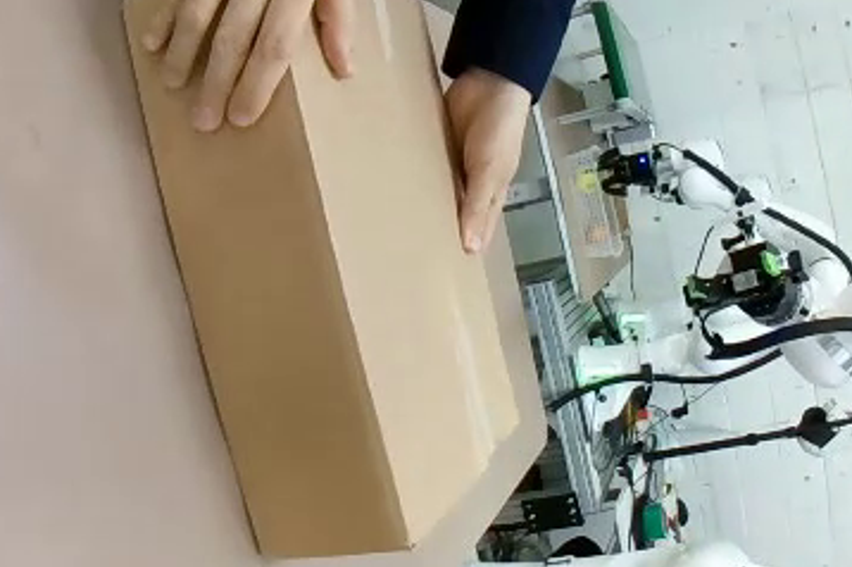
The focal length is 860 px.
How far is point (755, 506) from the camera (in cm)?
342.4
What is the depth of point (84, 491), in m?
0.384
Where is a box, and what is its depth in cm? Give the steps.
Position in the image: (341, 303)
Edges: (293, 61), (382, 548)
Span in the image = √((382 - 293)² + (548 - 61)²) = 495 px
True span ≈ 27.2 cm
Depth = focal length × true span / span in the image = 860 × 27.2 / 495 = 47.3 cm
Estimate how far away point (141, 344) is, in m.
0.442
